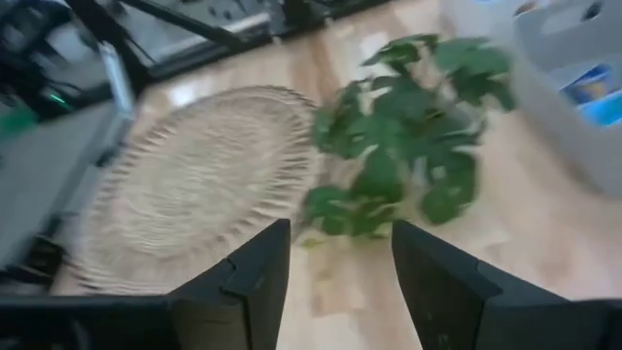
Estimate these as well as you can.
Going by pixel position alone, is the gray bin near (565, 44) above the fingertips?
yes

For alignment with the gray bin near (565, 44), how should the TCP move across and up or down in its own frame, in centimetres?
27.5 cm right, then 7.2 cm up

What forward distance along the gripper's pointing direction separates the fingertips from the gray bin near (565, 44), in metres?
0.286 m

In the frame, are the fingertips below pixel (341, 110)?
yes

